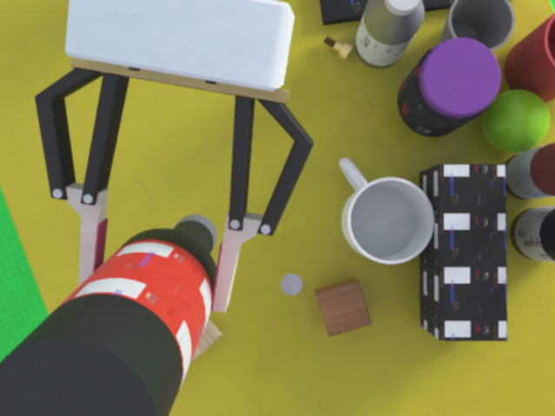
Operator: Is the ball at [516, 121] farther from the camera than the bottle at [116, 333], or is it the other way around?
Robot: The ball
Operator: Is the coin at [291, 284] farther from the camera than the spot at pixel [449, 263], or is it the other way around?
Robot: The coin at [291, 284]
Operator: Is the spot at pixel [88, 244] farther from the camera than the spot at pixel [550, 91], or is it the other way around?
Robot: The spot at pixel [550, 91]
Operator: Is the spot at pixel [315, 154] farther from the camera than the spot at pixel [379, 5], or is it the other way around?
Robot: The spot at pixel [315, 154]
